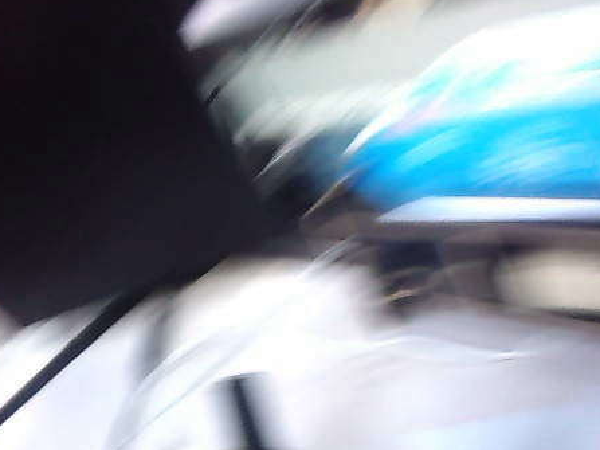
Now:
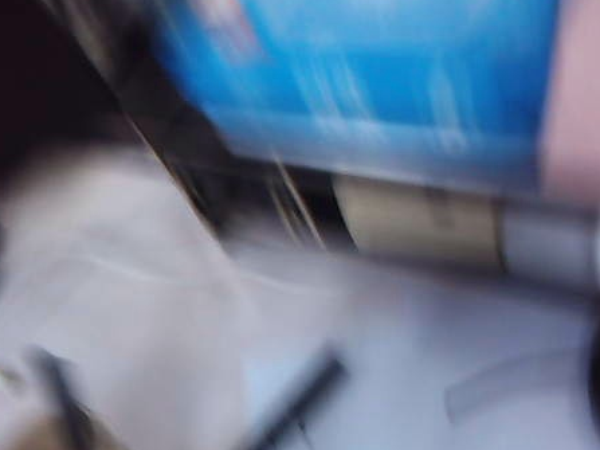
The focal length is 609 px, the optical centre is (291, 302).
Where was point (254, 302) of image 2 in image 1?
[413, 386]
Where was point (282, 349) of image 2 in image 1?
[446, 431]
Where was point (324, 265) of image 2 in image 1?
[490, 352]
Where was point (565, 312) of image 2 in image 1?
out of view
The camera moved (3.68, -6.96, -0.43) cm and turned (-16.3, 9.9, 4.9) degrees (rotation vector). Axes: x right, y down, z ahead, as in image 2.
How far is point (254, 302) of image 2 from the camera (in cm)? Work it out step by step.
In image 1: (413, 386)
Lens distortion: small
Corrected for the turn = (413, 386) rotated by (16.3, -9.9, -4.9) degrees = (305, 205)
Parallax in y = 205 - 302 = -97 px
Pixels from centre = 205 - 302 = -97 px
Depth = (focal length × move down - pixels from centre × move ahead) / parallax = (609 × (-6.96) - (-97) × (-0.43)) / (-97) = (-4238.64 - 41.71) / (-97) = -4280.35 / (-97) = 44.1 cm
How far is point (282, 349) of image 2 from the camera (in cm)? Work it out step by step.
In image 1: (446, 431)
Lens distortion: small
Corrected for the turn = (446, 431) rotated by (16.3, -9.9, -4.9) degrees = (338, 246)
Parallax in y = 246 - 349 = -103 px
Pixels from centre = 246 - 302 = -56 px
Depth = (focal length × move down - pixels from centre × move ahead) / parallax = (609 × (-6.96) - (-56) × (-0.43)) / (-103) = (-4238.64 - 24.08) / (-103) = -4262.72 / (-103) = 41.4 cm
